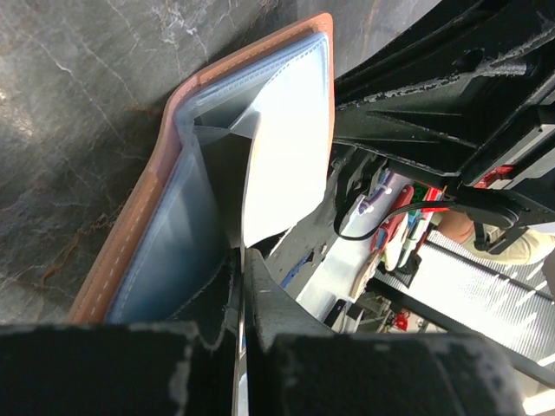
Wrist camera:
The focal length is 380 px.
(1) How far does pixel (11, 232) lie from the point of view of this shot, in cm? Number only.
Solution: 8.8
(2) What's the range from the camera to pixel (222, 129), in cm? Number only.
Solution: 12.5
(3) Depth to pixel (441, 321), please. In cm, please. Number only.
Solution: 371.2
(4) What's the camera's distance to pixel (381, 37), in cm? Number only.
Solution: 25.4
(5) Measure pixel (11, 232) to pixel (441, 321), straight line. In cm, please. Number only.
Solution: 412.2
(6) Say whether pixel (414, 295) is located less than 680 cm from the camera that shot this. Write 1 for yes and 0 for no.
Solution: 1
